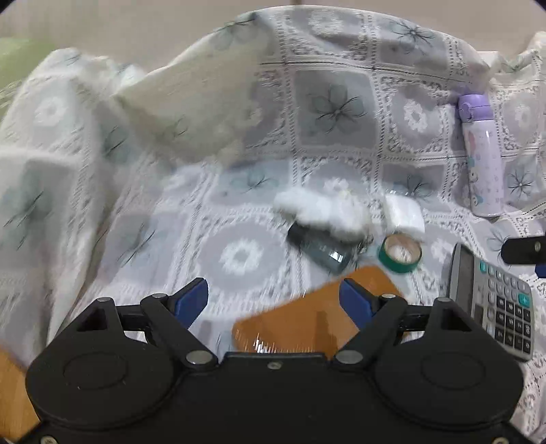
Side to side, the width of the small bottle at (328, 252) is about 31mm.
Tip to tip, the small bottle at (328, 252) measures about 70mm.
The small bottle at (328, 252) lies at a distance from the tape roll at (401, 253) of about 80mm.
